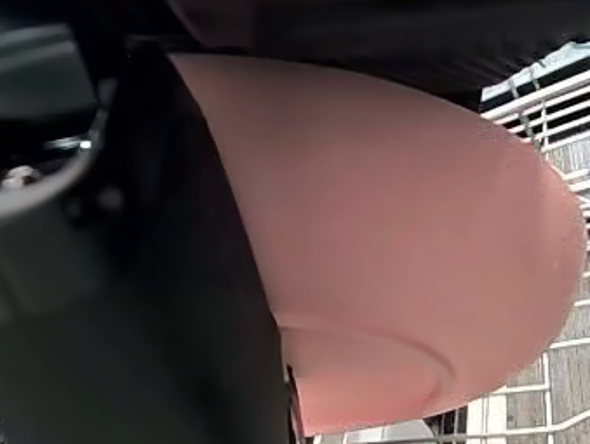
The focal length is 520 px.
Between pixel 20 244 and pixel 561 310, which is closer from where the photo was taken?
pixel 20 244

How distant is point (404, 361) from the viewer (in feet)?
0.303

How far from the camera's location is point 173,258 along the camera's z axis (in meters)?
0.056

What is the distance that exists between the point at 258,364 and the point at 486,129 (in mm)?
50

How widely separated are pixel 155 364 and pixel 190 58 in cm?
3.6

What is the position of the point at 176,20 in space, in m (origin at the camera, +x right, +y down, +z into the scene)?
(-0.012, -0.021, 0.057)

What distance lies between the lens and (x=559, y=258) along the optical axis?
9.0 cm

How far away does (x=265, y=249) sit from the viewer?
75 millimetres

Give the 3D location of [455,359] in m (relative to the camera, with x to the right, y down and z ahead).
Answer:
(0.029, 0.025, 0.092)

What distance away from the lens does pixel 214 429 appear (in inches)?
2.50

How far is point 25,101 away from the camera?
53mm

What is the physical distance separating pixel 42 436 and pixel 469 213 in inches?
2.57

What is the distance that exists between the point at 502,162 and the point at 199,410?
59mm

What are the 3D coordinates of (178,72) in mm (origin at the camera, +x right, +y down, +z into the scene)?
(-13, -17, 61)

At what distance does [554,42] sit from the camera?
0.061m

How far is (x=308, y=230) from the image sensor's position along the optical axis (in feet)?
0.250

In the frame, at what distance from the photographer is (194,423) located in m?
0.062

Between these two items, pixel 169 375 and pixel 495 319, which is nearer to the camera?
pixel 169 375

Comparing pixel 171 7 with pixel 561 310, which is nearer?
pixel 171 7

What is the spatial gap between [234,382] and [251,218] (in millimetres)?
22
